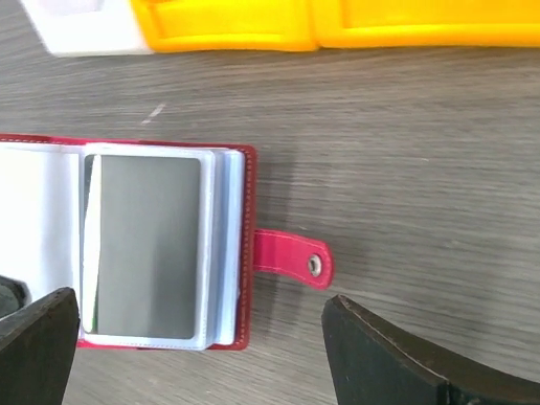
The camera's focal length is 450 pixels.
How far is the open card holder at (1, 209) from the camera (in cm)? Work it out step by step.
True span: about 9.6 cm
Edge pixels: (114, 347), (124, 140)
Apparent span = sqrt((124 - 114)^2 + (347 - 140)^2) = 207 px
Distance = focal length * true span / apparent span = 450 * 9.6 / 207 = 20.9 cm
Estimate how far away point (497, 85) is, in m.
0.195
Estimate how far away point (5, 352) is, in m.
0.096
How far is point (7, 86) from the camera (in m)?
0.464
